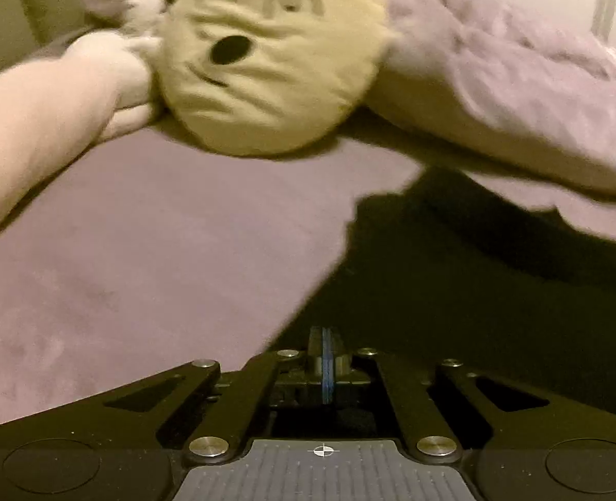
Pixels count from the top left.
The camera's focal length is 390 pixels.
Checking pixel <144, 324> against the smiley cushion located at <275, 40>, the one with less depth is pixel <144, 324>.
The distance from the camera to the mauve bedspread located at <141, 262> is 26.6 centimetres.
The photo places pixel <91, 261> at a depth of 26.3 centimetres.
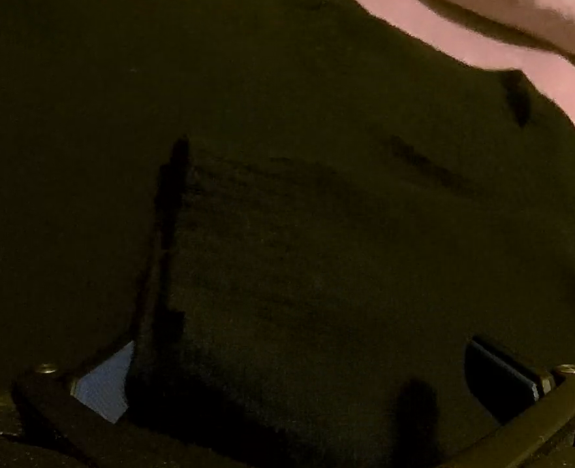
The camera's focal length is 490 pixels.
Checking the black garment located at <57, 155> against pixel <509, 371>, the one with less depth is pixel <509, 371>.
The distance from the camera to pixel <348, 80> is 24.0 centimetres.
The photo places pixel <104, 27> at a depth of 19.3 centimetres.
